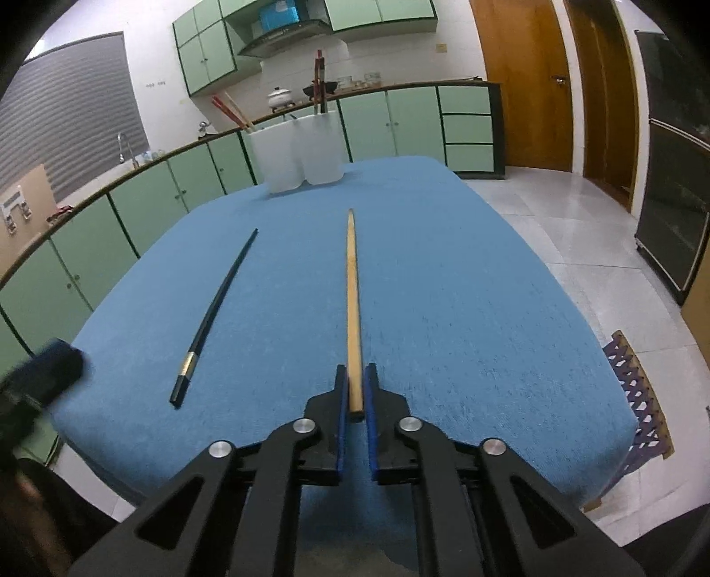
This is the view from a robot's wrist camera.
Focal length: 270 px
<question>Give me the range from the camera to the spot at [330, 73].</question>
<answer>~1.860 meters.</answer>
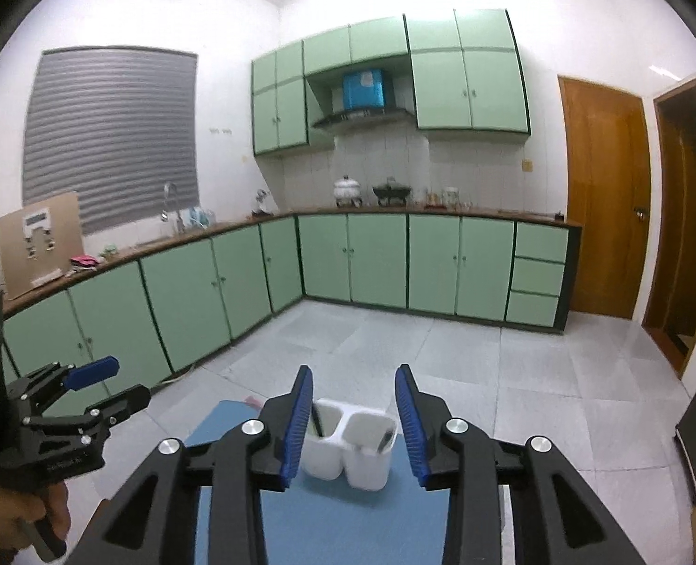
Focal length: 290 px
<question>Give me the range from the camera to the spot at [520, 379].</question>
<answer>~1.268 meters.</answer>
